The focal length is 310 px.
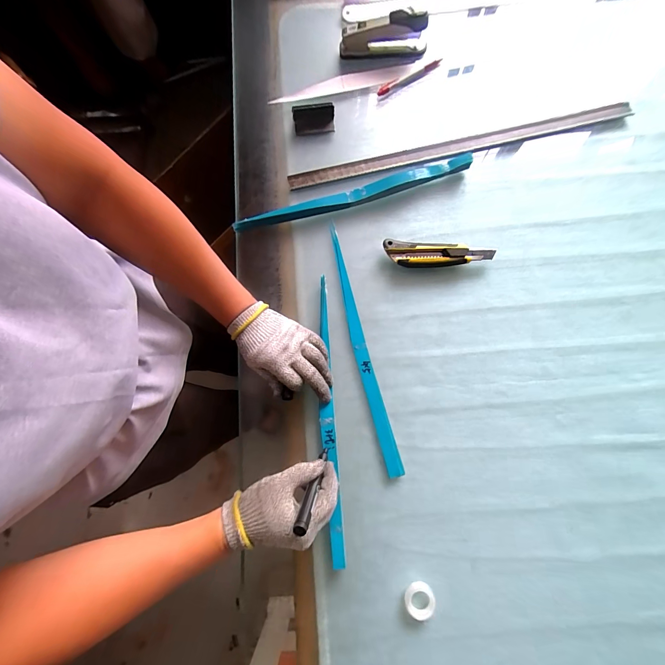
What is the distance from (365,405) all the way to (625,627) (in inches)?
16.59

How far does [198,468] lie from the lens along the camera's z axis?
3.782 feet

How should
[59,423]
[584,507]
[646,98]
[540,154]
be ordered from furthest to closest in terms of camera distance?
[646,98] → [540,154] → [584,507] → [59,423]

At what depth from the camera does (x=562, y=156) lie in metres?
0.51

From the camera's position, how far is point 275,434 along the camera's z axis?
3.930 ft

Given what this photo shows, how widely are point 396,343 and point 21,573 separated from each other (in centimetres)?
46.0

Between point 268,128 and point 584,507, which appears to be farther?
point 268,128

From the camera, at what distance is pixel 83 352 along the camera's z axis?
246mm

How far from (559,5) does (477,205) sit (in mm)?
553

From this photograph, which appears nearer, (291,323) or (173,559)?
(173,559)

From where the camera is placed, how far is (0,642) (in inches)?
9.46

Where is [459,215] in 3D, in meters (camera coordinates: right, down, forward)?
(0.202, -0.186, 0.497)

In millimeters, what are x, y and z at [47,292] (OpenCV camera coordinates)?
(-195, -27, 214)

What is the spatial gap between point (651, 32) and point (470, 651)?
130.4 centimetres

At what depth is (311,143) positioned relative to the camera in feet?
1.75

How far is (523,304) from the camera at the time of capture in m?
0.47

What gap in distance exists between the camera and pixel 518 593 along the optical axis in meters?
0.40

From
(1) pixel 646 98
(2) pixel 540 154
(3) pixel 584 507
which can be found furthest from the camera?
(1) pixel 646 98

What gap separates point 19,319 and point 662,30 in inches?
52.10

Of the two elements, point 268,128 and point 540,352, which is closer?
point 540,352

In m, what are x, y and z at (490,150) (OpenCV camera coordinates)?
(0.252, -0.290, 0.498)

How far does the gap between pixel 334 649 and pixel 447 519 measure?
0.22 m

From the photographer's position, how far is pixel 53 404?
0.22 meters
